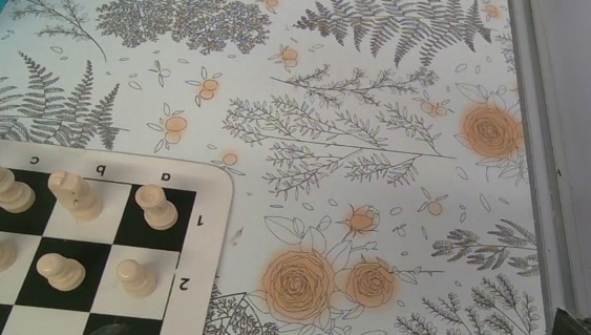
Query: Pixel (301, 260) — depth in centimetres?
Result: The scene depth at pixel (301, 260) is 25.7 cm.
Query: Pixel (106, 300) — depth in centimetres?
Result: The scene depth at pixel (106, 300) is 24.2 cm.
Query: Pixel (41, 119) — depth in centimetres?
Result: The scene depth at pixel (41, 119) is 29.3 cm.
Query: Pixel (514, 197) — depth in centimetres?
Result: The scene depth at pixel (514, 197) is 28.3 cm.
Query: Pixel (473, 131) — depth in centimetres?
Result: The scene depth at pixel (473, 131) is 30.6 cm.
